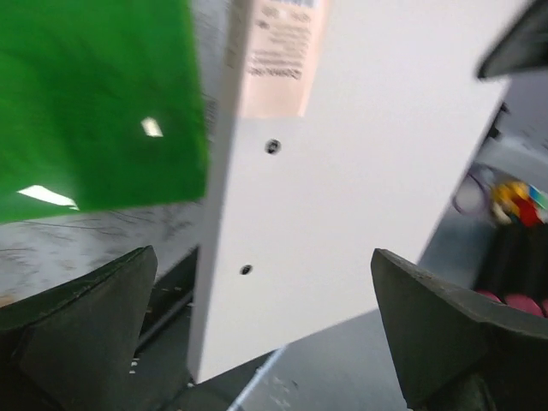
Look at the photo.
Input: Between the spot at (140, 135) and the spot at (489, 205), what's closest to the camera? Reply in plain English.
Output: The nearer to the camera, of the spot at (140, 135) and the spot at (489, 205), is the spot at (140, 135).
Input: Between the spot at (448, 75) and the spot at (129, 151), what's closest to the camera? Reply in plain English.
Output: The nearer to the camera, of the spot at (448, 75) and the spot at (129, 151), is the spot at (448, 75).
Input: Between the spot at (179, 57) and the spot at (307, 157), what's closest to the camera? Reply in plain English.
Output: The nearer to the camera, of the spot at (179, 57) and the spot at (307, 157), is the spot at (307, 157).
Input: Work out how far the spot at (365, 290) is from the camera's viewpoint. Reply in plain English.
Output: The distance from the camera to the spot at (365, 290) is 0.343 meters.
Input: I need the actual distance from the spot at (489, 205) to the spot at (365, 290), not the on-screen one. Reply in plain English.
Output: distance from the spot at (489, 205) to the spot at (365, 290) is roughly 0.622 meters
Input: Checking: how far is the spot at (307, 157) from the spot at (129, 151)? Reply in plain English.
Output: The distance of the spot at (307, 157) from the spot at (129, 151) is about 0.198 meters.
